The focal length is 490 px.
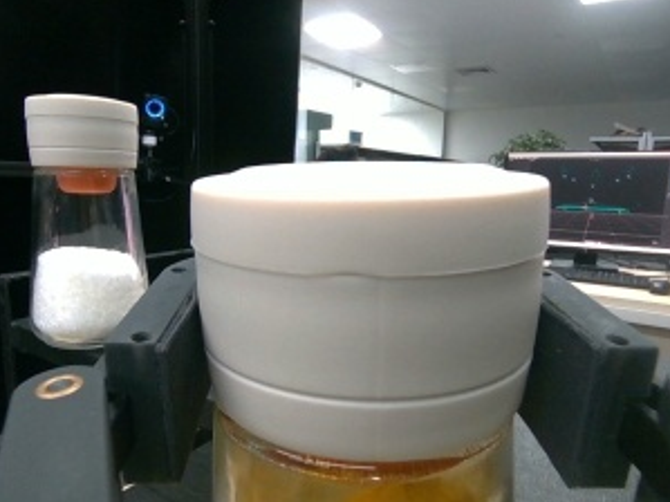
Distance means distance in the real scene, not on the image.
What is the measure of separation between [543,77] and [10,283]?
4607 millimetres

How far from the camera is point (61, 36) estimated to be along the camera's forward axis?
1.220 metres

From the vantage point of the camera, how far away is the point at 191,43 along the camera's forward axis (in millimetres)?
1428

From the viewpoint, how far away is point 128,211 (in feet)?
0.876

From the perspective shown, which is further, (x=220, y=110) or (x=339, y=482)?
(x=220, y=110)

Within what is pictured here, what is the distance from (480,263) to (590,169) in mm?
2047

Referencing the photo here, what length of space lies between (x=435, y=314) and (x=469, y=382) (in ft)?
0.042

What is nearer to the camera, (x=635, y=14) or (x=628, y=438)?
(x=628, y=438)

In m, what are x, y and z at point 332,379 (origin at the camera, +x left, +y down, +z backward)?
(0.000, 0.018, -0.067)

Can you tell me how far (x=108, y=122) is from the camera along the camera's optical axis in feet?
0.809

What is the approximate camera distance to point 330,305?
6.5 cm

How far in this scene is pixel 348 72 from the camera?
4.365m

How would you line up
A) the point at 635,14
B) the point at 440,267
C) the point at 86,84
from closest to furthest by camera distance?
1. the point at 440,267
2. the point at 86,84
3. the point at 635,14

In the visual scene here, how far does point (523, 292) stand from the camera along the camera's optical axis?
0.242ft

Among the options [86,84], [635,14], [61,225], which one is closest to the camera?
[61,225]

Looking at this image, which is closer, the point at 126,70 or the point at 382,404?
the point at 382,404

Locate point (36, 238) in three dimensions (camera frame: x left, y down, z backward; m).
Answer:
(0.160, -0.007, -0.253)

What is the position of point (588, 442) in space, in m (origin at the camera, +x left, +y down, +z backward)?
(-0.039, 0.029, -0.076)

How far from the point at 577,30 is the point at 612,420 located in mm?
4055

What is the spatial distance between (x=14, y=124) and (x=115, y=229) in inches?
45.03

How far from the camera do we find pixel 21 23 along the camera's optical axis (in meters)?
1.133

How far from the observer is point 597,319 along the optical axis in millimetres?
80
